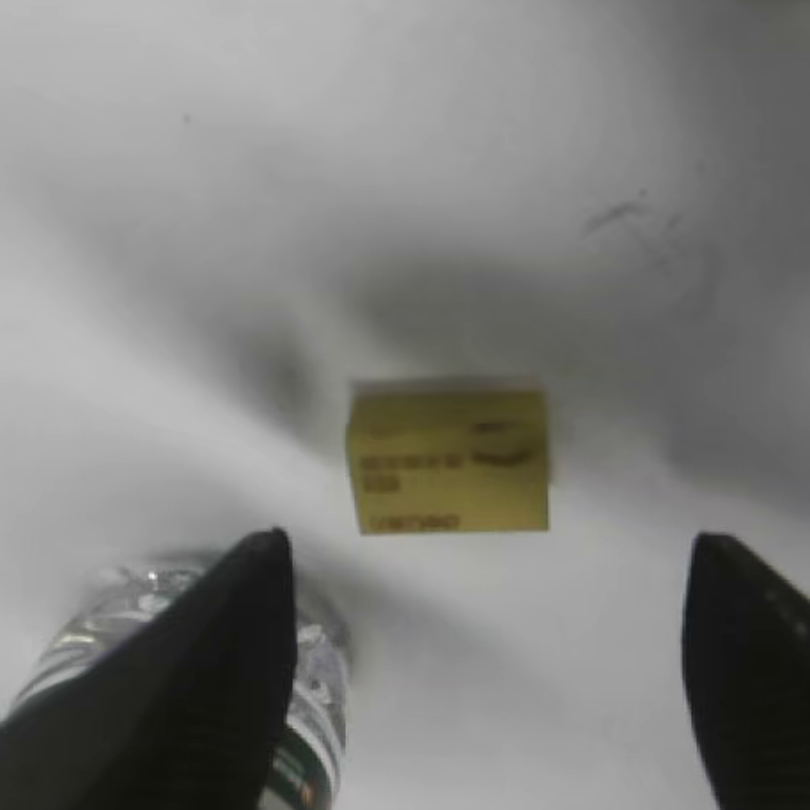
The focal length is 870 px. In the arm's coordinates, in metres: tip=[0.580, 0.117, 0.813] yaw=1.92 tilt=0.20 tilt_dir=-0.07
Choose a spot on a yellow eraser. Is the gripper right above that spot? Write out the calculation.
Yellow eraser: pixel (451, 458)
Spot straight below the gripper: (498, 493)
Error right in the image ≈ -0.008 m
Error up in the image ≈ 0.007 m
Image right, in the arm's axes = (cos(yaw), sin(yaw)) = (cos(1.92), sin(1.92)) = (-0.342, 0.940)
Image up, in the arm's axes = (-sin(yaw), cos(yaw)) = (-0.940, -0.342)
Move = error right × image right + error up × image up = -0.008 × (-0.342, 0.940) + 0.007 × (-0.940, -0.342) = (-0.004, -0.010) m
New position = tip + move = (0.580, 0.117) + (-0.004, -0.010) = (0.576, 0.107) m
Length of the move = √((-0.004)² + (-0.010)²) = 0.011 m
Lined up (within 0.02 m)? 0.011 < 0.02, so yes
